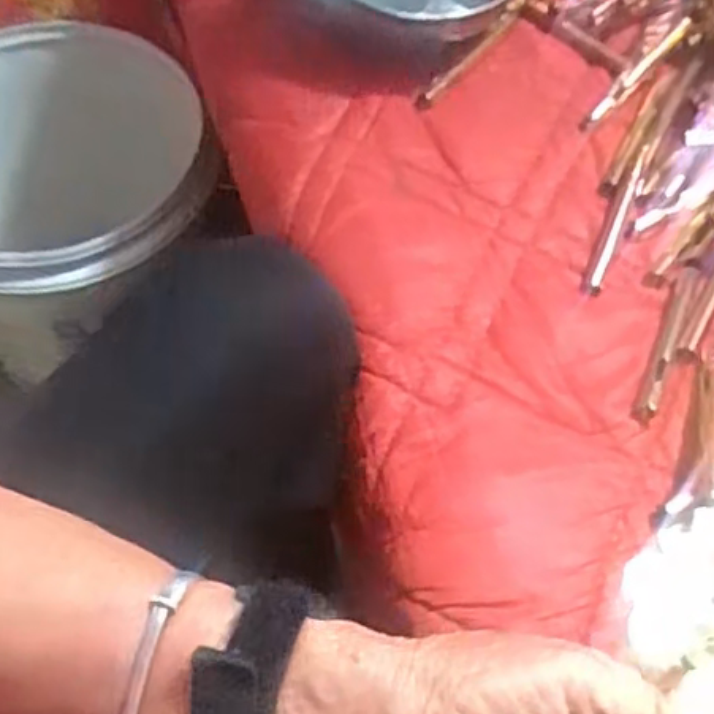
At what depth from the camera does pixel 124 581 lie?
30.6 cm

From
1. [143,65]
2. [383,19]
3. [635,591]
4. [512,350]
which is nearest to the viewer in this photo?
[635,591]

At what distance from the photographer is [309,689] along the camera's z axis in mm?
285

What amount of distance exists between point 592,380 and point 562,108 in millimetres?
172

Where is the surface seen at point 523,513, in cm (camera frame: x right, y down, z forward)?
(7.0, 6.6, 38.6)

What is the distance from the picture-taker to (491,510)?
386mm

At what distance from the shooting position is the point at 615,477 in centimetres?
40.3

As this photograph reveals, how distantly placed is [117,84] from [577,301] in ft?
1.91

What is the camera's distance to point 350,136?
19.84 inches

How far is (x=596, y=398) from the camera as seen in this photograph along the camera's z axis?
0.42 m

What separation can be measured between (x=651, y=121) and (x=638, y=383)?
0.17 meters

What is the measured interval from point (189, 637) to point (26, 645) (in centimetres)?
5.4

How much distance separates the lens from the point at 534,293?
45.6 centimetres

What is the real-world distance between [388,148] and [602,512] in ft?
0.75

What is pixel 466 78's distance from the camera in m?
0.52

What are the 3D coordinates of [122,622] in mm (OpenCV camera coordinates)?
(-77, 88, 301)

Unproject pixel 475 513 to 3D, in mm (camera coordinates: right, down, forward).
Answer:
(50, 66, 385)

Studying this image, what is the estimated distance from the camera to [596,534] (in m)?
0.39

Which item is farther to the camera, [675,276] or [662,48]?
[662,48]

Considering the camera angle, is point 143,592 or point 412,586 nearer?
point 143,592

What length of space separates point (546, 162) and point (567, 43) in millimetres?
93

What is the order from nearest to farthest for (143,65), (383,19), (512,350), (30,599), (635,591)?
(30,599) < (635,591) < (512,350) < (383,19) < (143,65)

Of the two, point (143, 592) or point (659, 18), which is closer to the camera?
point (143, 592)
